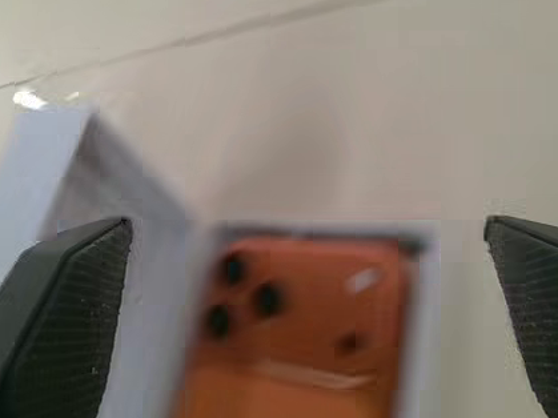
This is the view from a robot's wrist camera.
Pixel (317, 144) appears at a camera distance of 23cm.
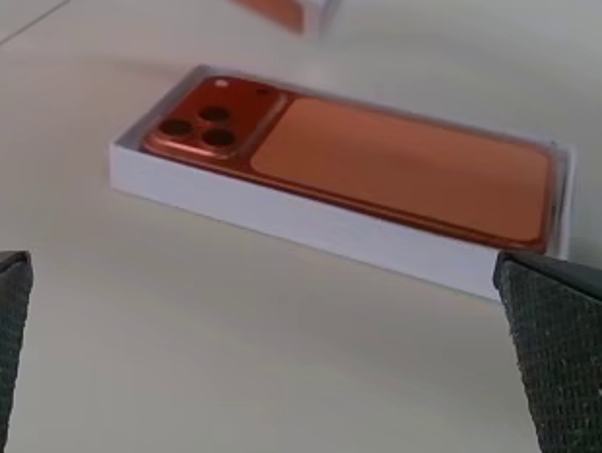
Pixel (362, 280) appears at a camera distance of 29cm.
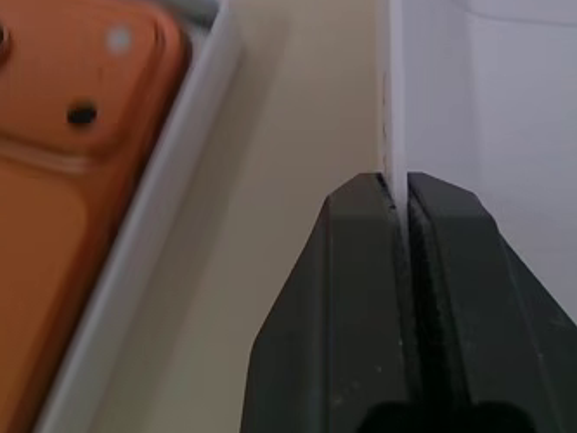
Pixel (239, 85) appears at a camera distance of 17cm.
